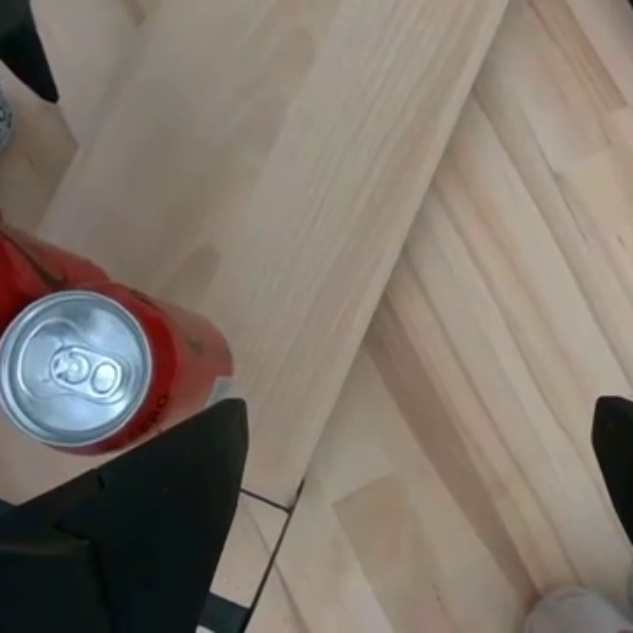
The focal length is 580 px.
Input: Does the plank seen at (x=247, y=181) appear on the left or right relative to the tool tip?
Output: Left.
